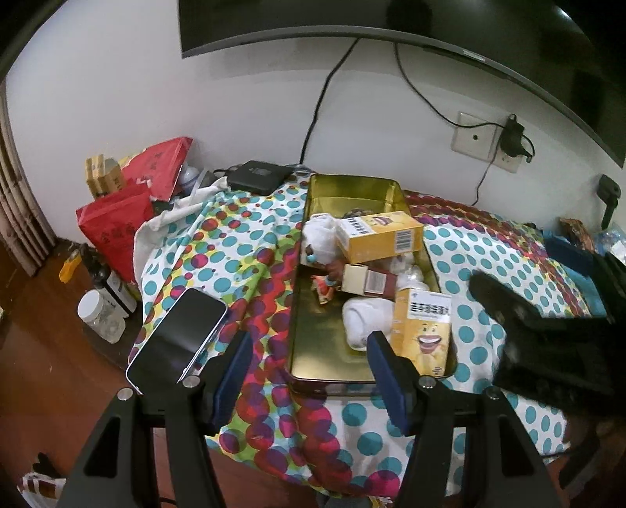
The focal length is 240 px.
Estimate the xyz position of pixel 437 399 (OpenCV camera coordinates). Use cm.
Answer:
(4.2, 4.2, 6.2)

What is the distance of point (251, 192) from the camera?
43.7 cm

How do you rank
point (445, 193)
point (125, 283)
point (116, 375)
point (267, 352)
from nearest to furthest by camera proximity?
point (267, 352) < point (116, 375) < point (125, 283) < point (445, 193)

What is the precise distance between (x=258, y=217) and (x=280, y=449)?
33.8cm

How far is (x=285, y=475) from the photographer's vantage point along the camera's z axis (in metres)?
0.156

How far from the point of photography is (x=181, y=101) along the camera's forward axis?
40.3 centimetres

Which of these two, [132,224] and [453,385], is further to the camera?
[132,224]

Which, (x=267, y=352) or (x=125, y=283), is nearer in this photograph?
(x=267, y=352)

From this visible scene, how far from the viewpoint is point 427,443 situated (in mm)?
46

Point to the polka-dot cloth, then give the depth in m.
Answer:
[242,242], 0.354 m

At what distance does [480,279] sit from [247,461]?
0.236 m

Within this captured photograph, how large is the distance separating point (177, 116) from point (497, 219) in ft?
2.607

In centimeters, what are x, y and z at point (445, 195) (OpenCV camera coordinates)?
(29.7, -16.3, 44.8)

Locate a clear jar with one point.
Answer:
[99, 315]

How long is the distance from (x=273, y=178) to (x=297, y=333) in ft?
1.053

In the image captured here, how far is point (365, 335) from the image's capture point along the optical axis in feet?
0.689

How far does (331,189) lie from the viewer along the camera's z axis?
0.408m

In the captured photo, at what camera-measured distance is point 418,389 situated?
0.069 m

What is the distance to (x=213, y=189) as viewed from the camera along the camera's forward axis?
1.391 ft
